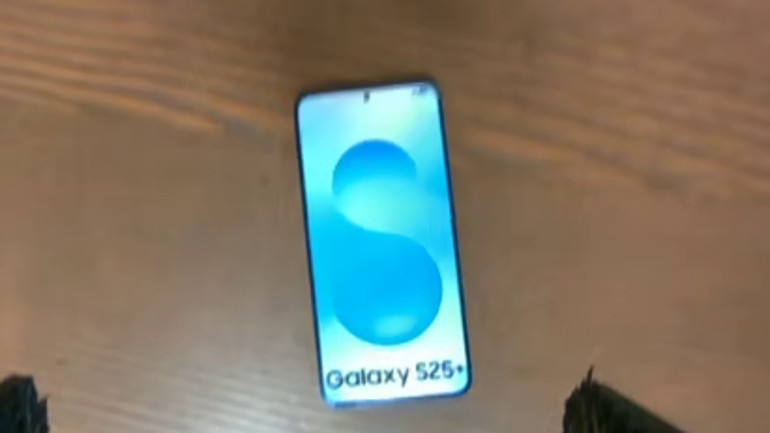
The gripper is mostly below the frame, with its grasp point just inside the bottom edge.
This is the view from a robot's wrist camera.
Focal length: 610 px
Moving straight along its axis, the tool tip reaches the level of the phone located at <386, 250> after 19cm.
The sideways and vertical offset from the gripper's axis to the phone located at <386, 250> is 4cm right and 9cm down.
